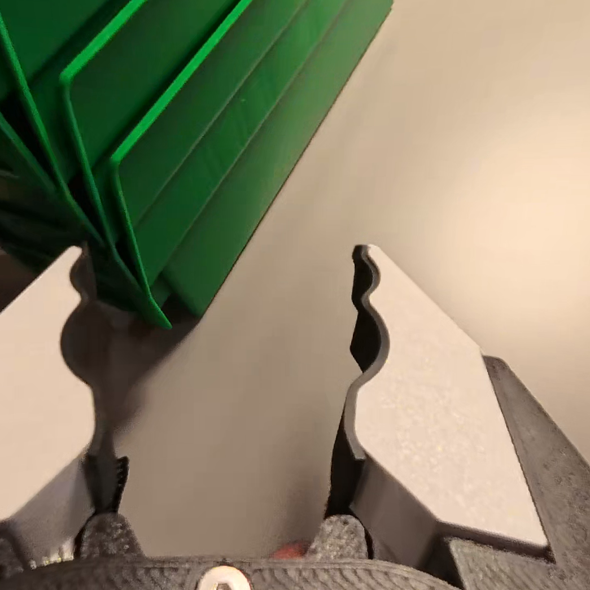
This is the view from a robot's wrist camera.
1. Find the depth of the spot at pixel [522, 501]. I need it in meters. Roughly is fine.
The spot at pixel [522, 501] is at a depth of 0.07m.
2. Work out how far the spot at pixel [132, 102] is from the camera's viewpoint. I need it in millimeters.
The spot at pixel [132, 102] has a depth from the camera of 125mm.
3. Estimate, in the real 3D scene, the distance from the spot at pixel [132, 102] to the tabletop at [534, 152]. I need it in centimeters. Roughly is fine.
The real-world distance between the spot at pixel [132, 102] and the tabletop at [534, 152] is approximately 19cm.
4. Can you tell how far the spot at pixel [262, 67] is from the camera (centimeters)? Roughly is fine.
The spot at pixel [262, 67] lies at roughly 18cm from the camera.
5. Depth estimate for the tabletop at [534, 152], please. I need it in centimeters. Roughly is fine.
The tabletop at [534, 152] has a depth from the camera of 23cm.
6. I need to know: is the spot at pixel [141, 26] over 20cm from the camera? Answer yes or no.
no
